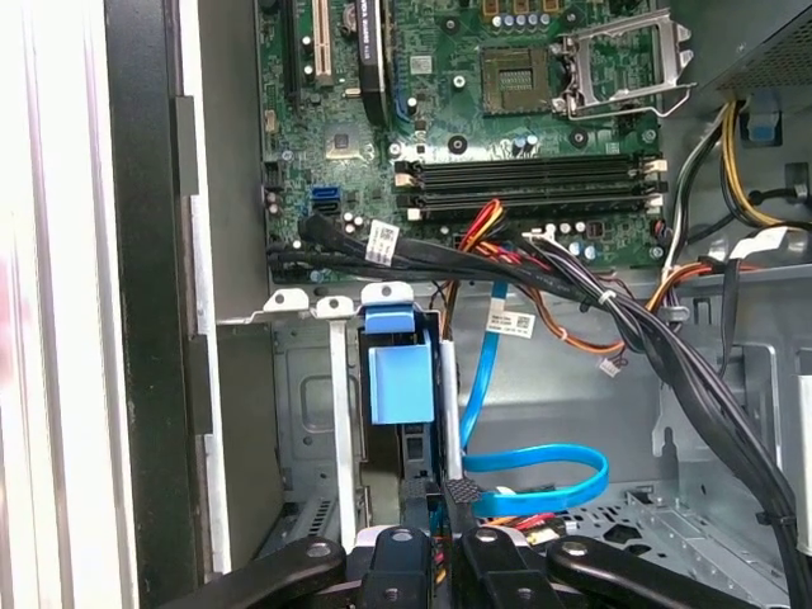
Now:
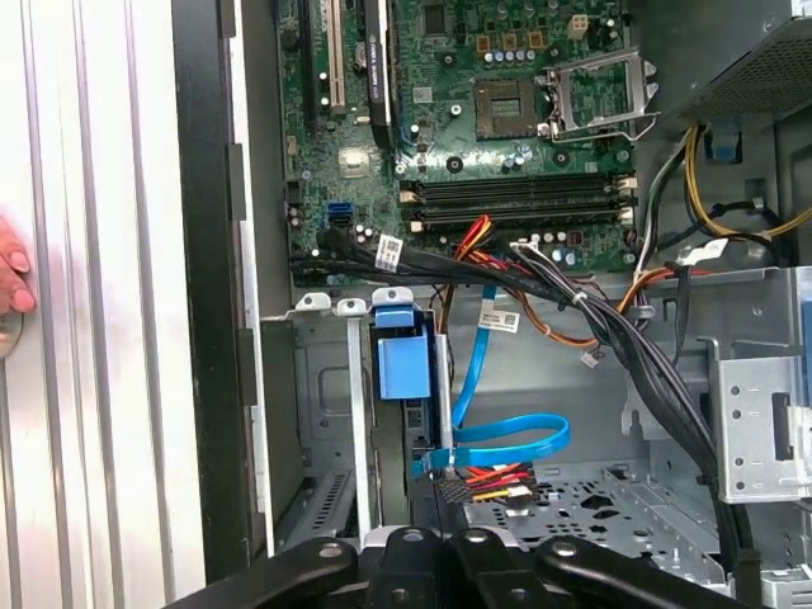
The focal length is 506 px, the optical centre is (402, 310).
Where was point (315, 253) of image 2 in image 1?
[296, 244]
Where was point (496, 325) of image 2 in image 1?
[507, 328]
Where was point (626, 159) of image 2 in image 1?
[652, 139]
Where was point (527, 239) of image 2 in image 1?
[541, 229]
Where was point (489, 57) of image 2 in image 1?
[497, 21]
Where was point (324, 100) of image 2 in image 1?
[307, 69]
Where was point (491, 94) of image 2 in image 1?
[499, 64]
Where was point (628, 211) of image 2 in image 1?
[658, 197]
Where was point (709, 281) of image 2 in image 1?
[763, 276]
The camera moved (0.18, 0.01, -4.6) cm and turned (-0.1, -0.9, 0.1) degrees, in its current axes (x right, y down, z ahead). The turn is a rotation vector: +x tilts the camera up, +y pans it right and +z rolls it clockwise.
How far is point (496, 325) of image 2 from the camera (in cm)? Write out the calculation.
Same point in image 1: (507, 328)
Lens distortion: small
Without the rotation = (507, 328) rotated by (0.1, 0.9, -0.1) degrees = (515, 327)
Shift in x = 515 - 496 = 19 px
Pixels from centre = 515 - 402 = 113 px
Depth = (focal length × move right - pixels from centre × move ahead) / shift = (506 × 0.18 - 113 × (-4.6)) / 19 = (91.08 - (-519.8)) / 19 = 610.88 / 19 = 32.2 cm
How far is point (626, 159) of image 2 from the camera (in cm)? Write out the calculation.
Same point in image 1: (652, 139)
Lens distortion: small
Without the rotation = (652, 139) rotated by (0.1, 0.9, -0.1) degrees = (662, 136)
Shift in x = 662 - 626 = 36 px
Pixels from centre = 662 - 402 = 260 px
Depth = (focal length × move right - pixels from centre × move ahead) / shift = (506 × 0.18 - 260 × (-4.6)) / 36 = (91.08 - (-1196)) / 36 = 1287.08 / 36 = 35.8 cm
